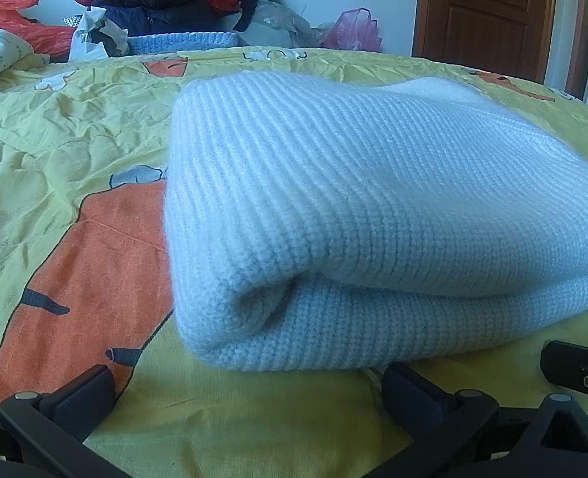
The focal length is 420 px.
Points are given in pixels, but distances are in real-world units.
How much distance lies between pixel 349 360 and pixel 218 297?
5.4 cm

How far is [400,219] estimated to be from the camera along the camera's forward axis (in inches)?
4.95

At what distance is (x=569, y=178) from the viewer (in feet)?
0.57

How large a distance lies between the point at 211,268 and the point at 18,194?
0.20 metres

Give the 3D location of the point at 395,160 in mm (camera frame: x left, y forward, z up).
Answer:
(-40, 158, 31)

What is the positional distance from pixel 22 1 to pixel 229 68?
1.966 feet

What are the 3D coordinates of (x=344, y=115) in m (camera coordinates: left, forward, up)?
(-0.023, 0.177, 0.054)

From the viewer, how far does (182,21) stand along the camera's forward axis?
4.584 ft

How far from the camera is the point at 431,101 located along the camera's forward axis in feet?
0.71

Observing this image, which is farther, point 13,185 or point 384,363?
point 13,185

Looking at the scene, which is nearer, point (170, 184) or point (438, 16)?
point (170, 184)

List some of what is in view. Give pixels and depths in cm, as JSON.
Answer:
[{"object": "pale blue knitted garment", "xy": [394, 229], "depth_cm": 12.3}]

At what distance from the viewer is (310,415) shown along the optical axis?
12.9cm

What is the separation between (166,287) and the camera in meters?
0.17

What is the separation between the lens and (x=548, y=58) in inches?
79.86

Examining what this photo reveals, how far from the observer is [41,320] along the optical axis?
5.95 inches

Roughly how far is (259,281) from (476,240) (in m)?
0.08
